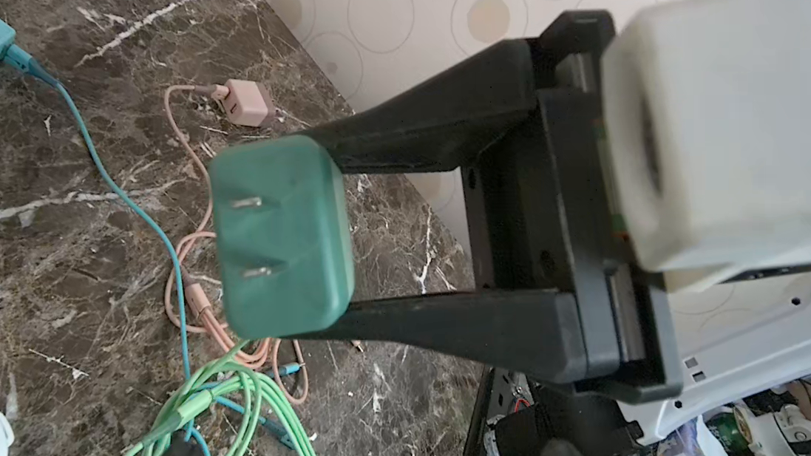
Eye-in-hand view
Operator: If the only one of the two-tone green charger plug and the pink charger left unmoved is the one nearest the lens, is the two-tone green charger plug left unmoved?
Robot: yes
Operator: To tow the pink charger toward the nearer side edge of the picture, do you pull it left?
Robot: yes
Operator: A helper must lay a rope straight from the camera to one object. Which requires the longest rope, the two-tone green charger plug or the pink charger?
Robot: the pink charger
